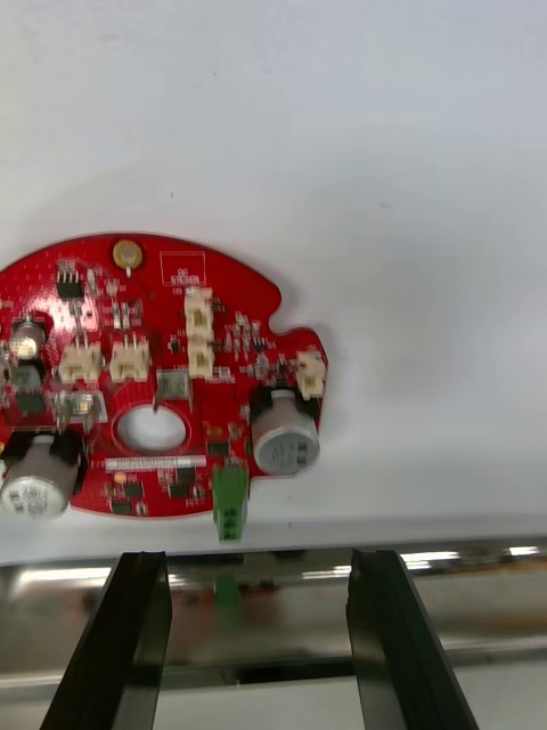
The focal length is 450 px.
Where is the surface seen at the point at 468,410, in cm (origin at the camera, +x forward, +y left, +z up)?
(13.8, -6.4, -1.7)

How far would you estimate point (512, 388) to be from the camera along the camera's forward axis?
0.449 feet

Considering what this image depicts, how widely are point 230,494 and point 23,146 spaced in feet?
0.33

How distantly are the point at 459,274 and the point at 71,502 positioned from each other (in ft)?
0.42

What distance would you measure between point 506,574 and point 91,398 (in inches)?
5.80

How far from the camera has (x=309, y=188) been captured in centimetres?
10.7

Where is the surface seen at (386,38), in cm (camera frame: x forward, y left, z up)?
(9.7, -2.7, 6.9)

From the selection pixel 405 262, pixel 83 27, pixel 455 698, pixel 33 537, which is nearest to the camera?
pixel 455 698

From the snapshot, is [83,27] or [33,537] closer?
[83,27]

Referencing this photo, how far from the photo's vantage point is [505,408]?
13.9 cm

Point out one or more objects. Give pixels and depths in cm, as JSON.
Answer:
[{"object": "round red circuit board", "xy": [155, 376], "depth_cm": 11.0}]

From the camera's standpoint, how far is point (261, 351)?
109 millimetres

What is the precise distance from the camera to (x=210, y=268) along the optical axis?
3.85 inches

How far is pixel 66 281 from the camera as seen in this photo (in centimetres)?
9.5

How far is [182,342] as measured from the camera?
0.347 feet

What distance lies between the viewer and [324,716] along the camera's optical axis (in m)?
0.19

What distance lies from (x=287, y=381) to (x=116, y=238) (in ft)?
0.17

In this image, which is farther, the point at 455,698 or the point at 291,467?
the point at 291,467
